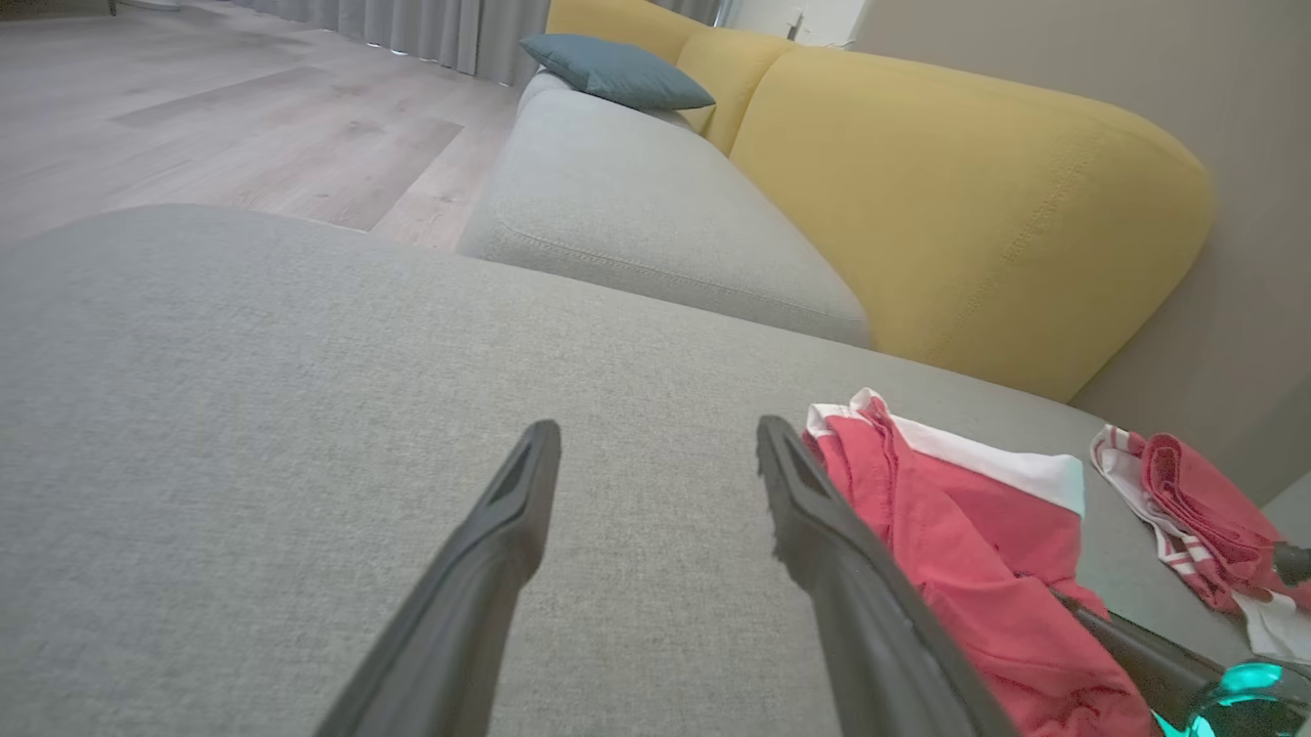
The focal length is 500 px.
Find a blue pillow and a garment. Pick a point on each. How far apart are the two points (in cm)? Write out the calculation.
Blue pillow: at (611, 70), depth ≈ 145.9 cm
Garment: at (935, 515), depth ≈ 21.0 cm
Offset across the image ≈ 103.0 cm
Depth offset = 145.9 − 21.0 = 124.9 cm
Total distance = √(offset across the image² + depth offset²) = √(103.0² + 124.9²) = 161.9 cm
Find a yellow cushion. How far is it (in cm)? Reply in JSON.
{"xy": [999, 203], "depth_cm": 60.3}
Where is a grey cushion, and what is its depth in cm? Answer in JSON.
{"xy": [280, 377], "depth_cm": 22.6}
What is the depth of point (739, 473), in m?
0.265
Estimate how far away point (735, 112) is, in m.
1.541
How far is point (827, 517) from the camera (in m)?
0.078
